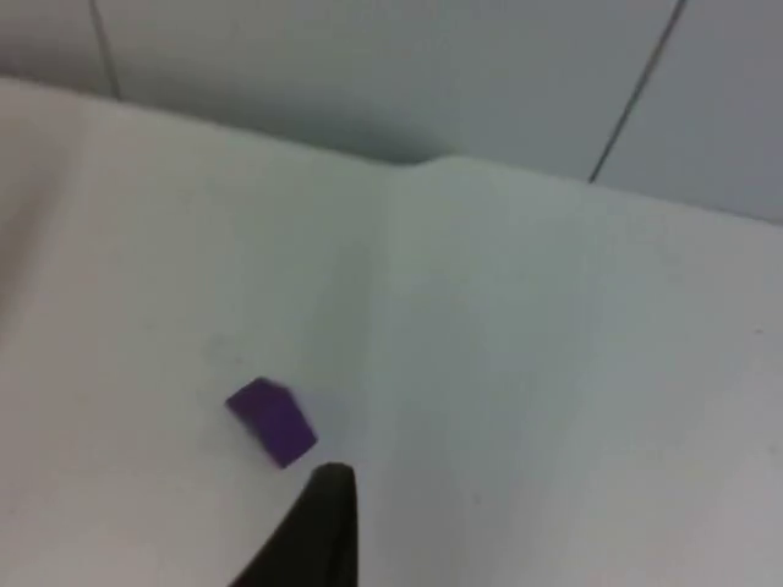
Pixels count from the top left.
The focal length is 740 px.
gripper aperture needed for the purple block @ x=270, y=421, in centimetres? -> 3.2 cm.
How far away from the viewer does the purple block @ x=270, y=421 sit, in centimetres? -> 44.1 cm.
Check the length of the purple block @ x=270, y=421. Report lengths in centimetres. -> 5.8 cm.
